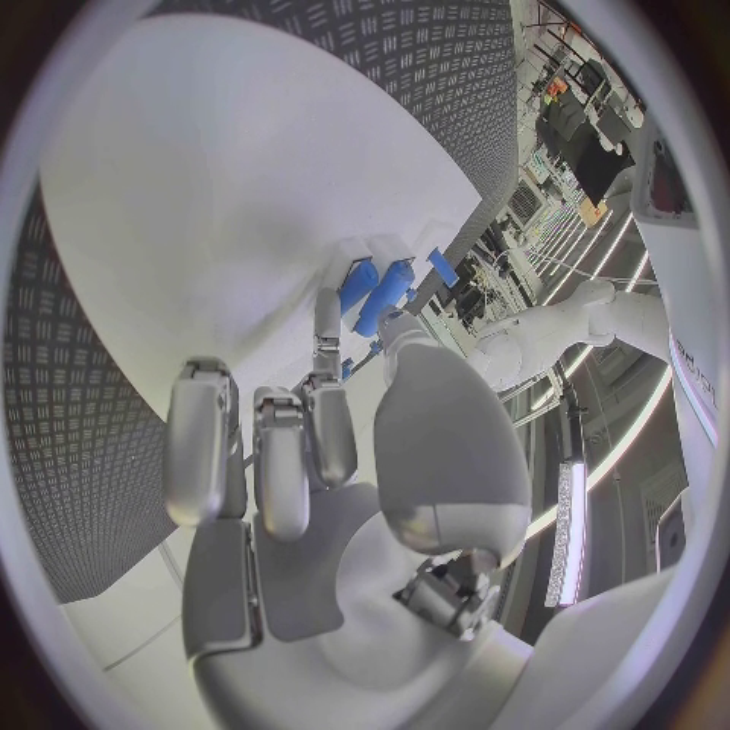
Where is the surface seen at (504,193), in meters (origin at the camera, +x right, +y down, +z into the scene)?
(0.329, -0.308, 0.331)

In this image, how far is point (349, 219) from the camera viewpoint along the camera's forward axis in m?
0.100

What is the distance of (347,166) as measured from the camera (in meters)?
0.073

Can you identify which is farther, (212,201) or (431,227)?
(431,227)

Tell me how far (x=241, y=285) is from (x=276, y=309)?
1.28 inches

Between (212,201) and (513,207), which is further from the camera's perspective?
(513,207)

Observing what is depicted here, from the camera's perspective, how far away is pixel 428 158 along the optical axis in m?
0.102

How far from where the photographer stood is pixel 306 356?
7.73 inches

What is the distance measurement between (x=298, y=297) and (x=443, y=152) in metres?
0.129

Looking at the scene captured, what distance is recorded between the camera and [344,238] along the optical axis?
0.356ft

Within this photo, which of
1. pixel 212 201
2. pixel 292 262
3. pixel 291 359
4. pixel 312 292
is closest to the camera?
pixel 212 201

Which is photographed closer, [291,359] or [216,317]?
[216,317]

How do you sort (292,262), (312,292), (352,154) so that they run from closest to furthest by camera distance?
(352,154), (292,262), (312,292)

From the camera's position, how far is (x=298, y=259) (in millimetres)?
95

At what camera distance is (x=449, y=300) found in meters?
1.761

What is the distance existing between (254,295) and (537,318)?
18.12 inches

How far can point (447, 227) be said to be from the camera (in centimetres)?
21.9

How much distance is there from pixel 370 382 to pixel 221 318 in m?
1.143

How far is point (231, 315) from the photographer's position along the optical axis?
8.5 centimetres

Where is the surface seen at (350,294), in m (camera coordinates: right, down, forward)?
(-0.005, -0.034, 0.120)

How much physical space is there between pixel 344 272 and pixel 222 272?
0.066m

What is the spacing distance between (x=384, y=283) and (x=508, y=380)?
317 millimetres

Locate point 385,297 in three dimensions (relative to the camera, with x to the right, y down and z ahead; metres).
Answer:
(0.020, -0.040, 0.148)
